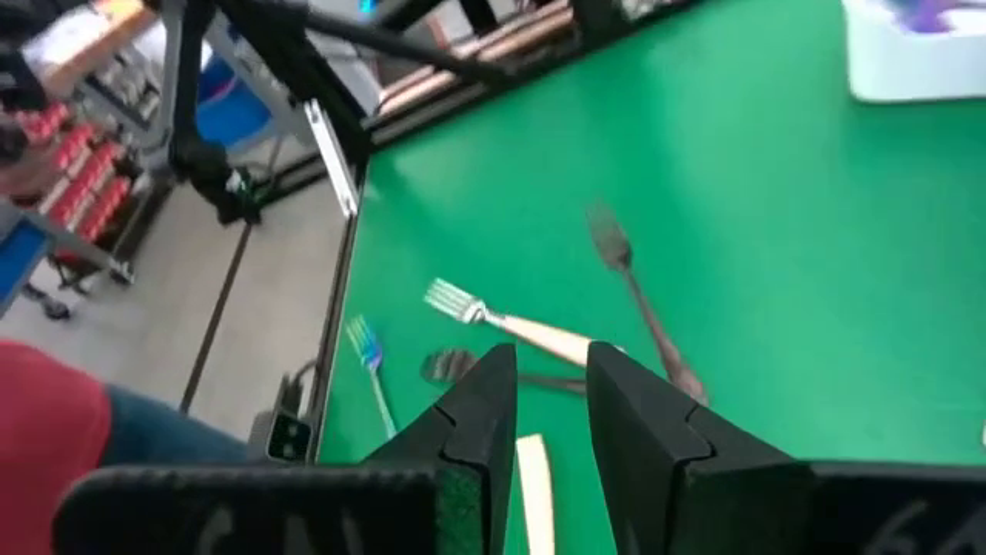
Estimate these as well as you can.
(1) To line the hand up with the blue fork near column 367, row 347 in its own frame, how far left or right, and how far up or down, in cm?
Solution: Left 13.9cm / down 17.7cm.
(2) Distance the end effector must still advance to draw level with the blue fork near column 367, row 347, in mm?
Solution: About 337mm.
